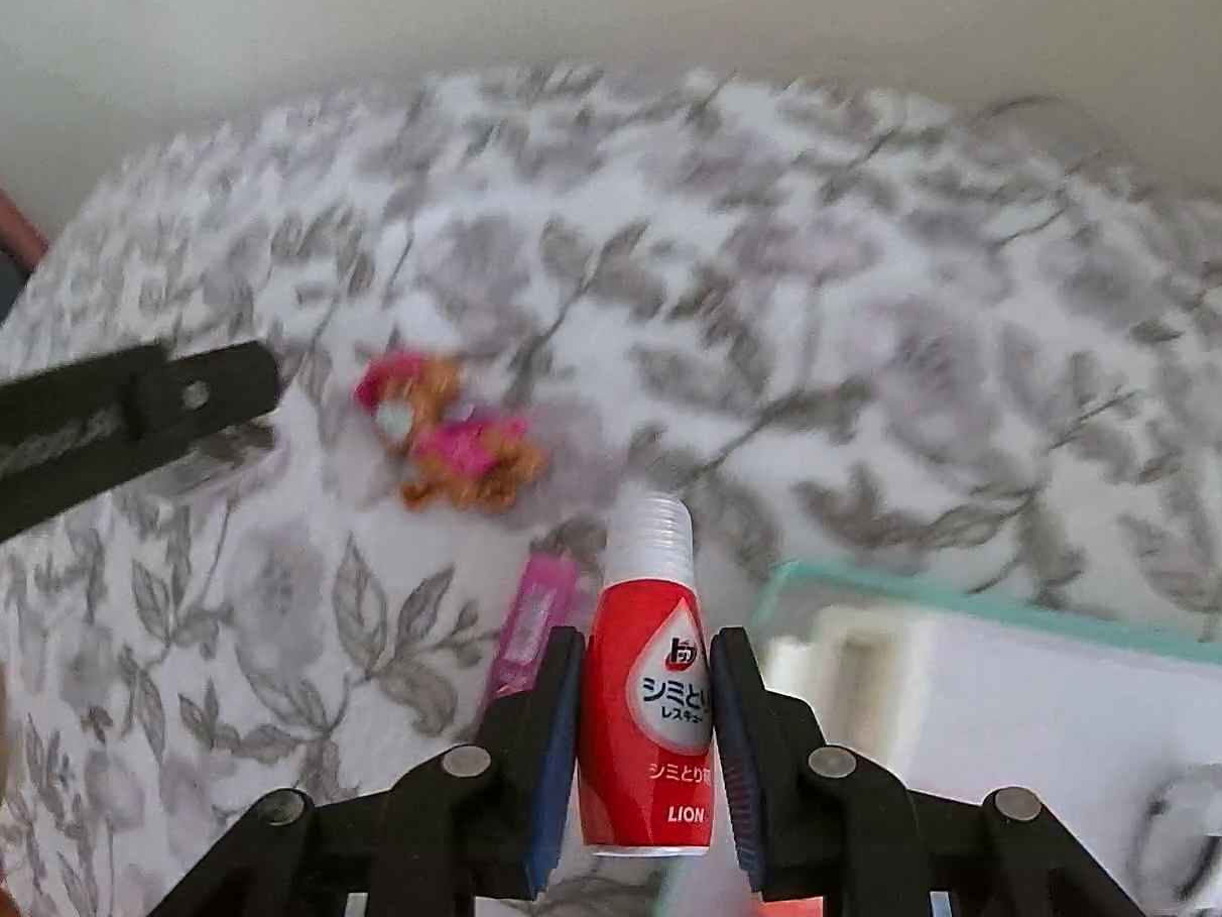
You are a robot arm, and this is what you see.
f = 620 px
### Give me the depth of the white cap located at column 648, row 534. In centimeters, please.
Roughly 12.6 cm.

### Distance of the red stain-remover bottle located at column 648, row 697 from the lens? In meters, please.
Roughly 0.101 m.

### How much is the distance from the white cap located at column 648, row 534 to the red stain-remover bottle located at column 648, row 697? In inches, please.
Roughly 1.4 in.

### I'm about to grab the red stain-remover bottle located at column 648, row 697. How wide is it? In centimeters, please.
Roughly 2.2 cm.

